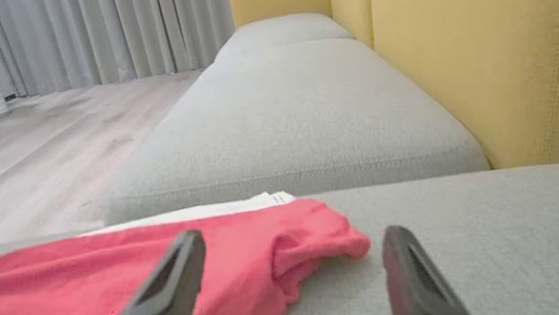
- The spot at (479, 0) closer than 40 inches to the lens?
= yes
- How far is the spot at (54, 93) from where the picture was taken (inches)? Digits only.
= 141.9
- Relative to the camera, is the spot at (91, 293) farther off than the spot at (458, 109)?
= no
